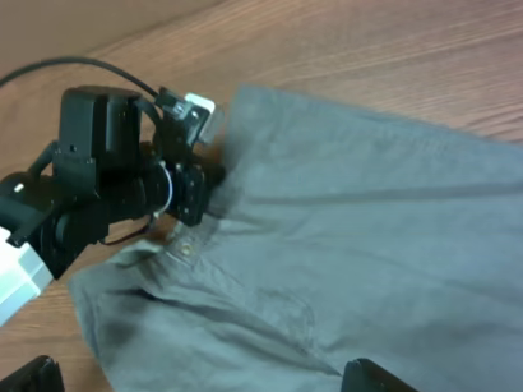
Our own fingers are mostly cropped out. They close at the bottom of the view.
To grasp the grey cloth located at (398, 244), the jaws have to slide right.
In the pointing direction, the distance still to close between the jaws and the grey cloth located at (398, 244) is 330 mm.
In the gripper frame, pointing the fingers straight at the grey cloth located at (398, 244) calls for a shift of 213 mm right and 131 mm down.
